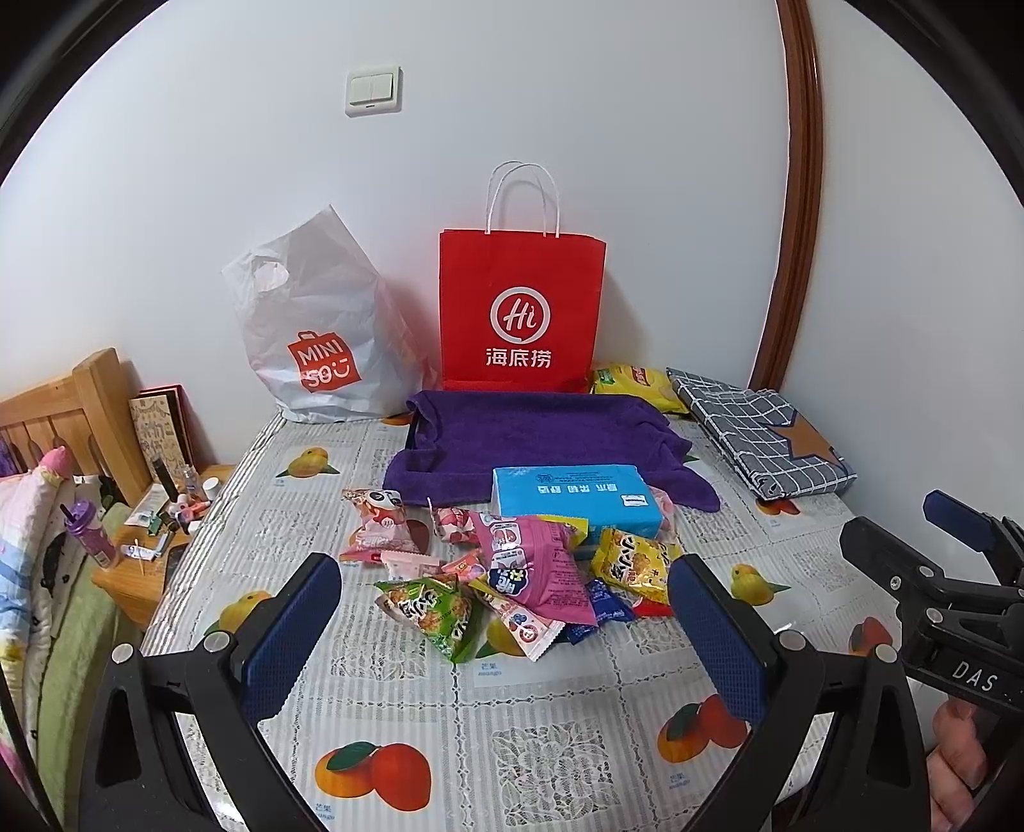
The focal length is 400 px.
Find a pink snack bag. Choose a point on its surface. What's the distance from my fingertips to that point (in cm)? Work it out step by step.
Where the fingertips would meet: pixel (504, 547), depth: about 13.1 cm
Pink snack bag: pixel (531, 567), depth: about 28.7 cm
Forward = object depth - fingertip depth = 28.7 - 13.1 = 15.6 cm
Right of the fingertips: about 2.0 cm
Down from the fingertips: about 5.7 cm
Straight-line distance = sqrt(forward^2 + right^2 + down^2) = sqrt(15.6^2 + 2.0^2 + 5.7^2) = 16.7 cm
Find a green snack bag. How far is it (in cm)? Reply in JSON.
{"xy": [435, 605], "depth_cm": 26.9}
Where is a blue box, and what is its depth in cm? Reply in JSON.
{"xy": [609, 495], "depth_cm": 36.4}
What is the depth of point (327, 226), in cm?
39.6
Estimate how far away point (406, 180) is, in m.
0.505
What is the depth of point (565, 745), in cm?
21.5
